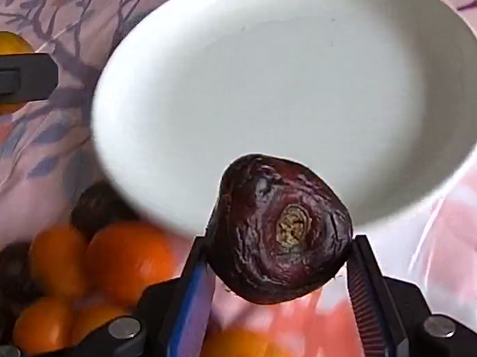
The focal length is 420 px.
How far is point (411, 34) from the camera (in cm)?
29.1
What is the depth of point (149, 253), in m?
0.185
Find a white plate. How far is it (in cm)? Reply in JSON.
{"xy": [341, 70], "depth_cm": 28.4}
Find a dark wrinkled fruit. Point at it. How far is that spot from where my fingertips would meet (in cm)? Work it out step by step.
Where the fingertips would meet: at (287, 258), depth ≈ 12.9 cm
Dark wrinkled fruit: at (280, 231), depth ≈ 11.7 cm
Forward = object depth − fingertip depth = 11.7 − 12.9 = -1.2 cm
Right of the fingertips ≈ -0.2 cm
Down from the fingertips ≈ -1.1 cm
Total distance = √(forward² + right² + down²) = √((-1.2)² + (-0.2)² + (-1.1)²) = 1.6 cm
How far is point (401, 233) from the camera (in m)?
0.209
